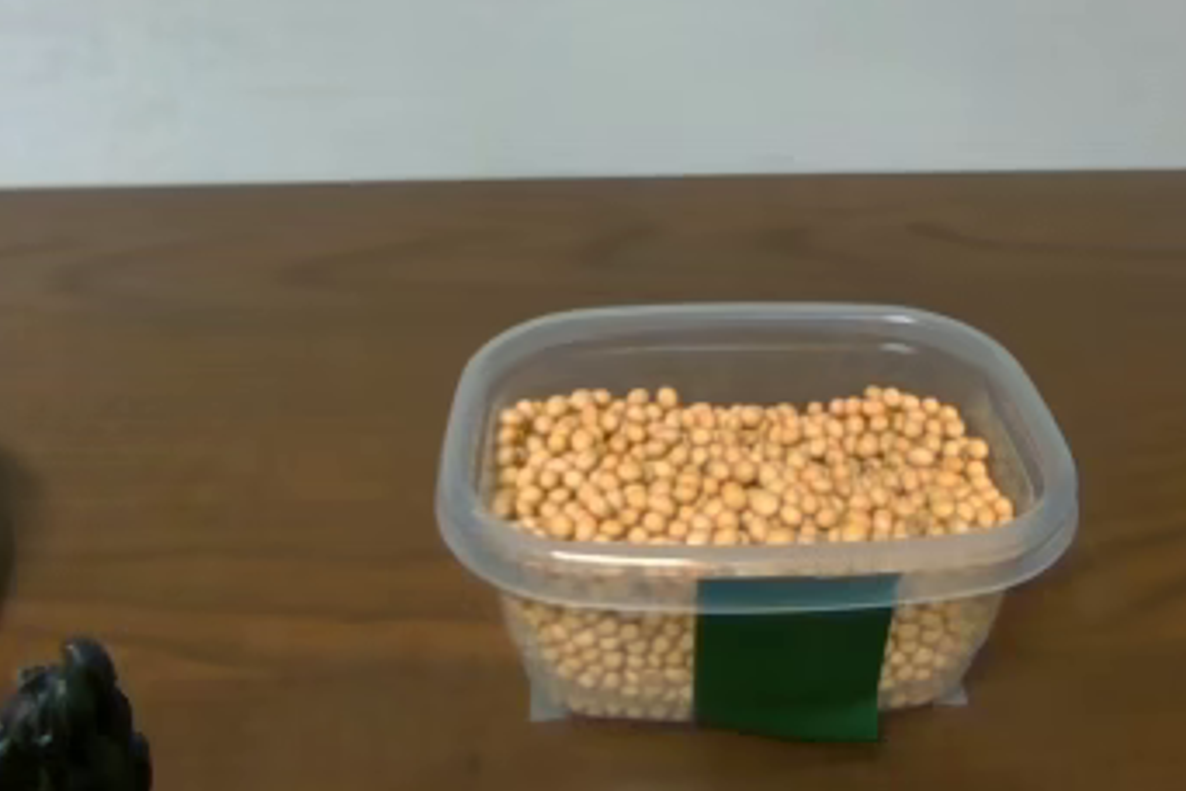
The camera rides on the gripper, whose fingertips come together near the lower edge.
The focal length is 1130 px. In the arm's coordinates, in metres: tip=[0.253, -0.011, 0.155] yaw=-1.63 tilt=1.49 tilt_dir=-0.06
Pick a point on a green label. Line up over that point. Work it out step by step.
Green label: pixel (788, 660)
Going straight down, the gripper lands: below the picture
Offset right in the picture ≈ 0.027 m
Offset up in the picture ≈ 0.134 m
Picture right, in the arm's axes = (cos(yaw), sin(yaw)) = (cos(-1.63), sin(-1.63)) = (-0.059, -0.998)
Picture up, in the arm's axes = (-sin(yaw), cos(yaw)) = (0.998, -0.059)
Move = offset right × picture right + offset up × picture up = 0.027 × (-0.059, -0.998) + 0.134 × (0.998, -0.059) = (0.132, -0.035) m
New position = tip + move = (0.253, -0.011) + (0.132, -0.035) = (0.385, -0.046) m
Length of the move = √(0.132² + (-0.035)²) = 0.137 m
Lined up before moving (within 0.02 m)? 0.137 ≥ 0.02, so no
